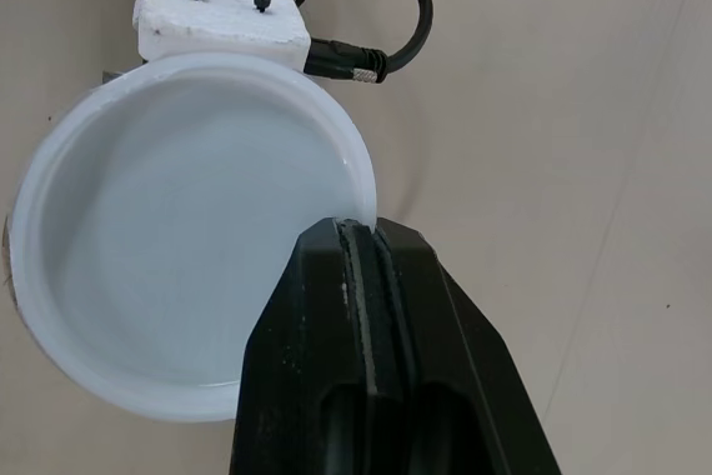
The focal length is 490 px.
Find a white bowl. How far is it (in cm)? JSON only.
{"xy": [166, 201], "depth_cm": 10.1}
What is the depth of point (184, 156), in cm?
10.0
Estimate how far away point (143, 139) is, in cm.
9.5
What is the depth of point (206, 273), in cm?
10.3
